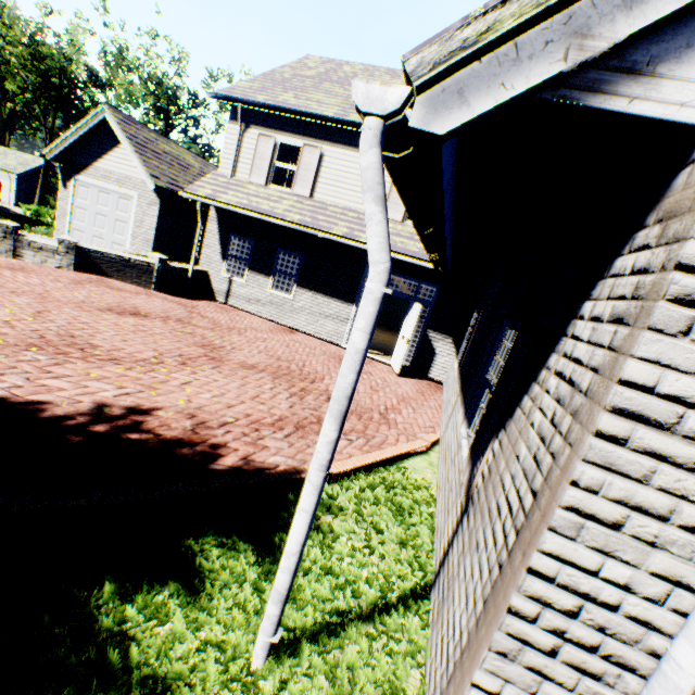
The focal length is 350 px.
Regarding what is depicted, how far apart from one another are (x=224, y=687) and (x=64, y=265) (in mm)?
11547

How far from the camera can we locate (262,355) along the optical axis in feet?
27.5

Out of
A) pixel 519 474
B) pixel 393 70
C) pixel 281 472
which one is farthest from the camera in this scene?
pixel 393 70

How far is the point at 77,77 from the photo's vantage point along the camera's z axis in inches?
1065

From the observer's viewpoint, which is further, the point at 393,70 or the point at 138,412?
the point at 393,70

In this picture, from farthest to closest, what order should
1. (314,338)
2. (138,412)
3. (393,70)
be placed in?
(393,70) → (314,338) → (138,412)

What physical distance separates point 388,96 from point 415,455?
556 centimetres

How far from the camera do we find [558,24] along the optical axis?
1371 mm

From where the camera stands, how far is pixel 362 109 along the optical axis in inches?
60.4

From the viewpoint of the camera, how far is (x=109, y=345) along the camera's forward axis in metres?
5.88

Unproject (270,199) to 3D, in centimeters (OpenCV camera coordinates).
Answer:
(-257, -497, 1165)

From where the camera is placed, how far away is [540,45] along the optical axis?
1.40 m

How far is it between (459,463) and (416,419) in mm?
3573

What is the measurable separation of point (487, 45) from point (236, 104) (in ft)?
44.4

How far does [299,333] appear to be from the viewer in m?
12.4

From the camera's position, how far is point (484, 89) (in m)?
1.47

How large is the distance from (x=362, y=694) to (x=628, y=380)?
2461mm

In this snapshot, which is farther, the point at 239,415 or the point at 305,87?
the point at 305,87

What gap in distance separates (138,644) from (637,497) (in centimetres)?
284

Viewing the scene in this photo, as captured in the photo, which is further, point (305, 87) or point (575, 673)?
point (305, 87)

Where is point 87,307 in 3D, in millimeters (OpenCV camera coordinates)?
(-5479, -835, 7320)

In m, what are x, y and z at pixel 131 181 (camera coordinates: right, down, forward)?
(-8.55, -6.57, 13.78)

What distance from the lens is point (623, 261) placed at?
5.68 ft
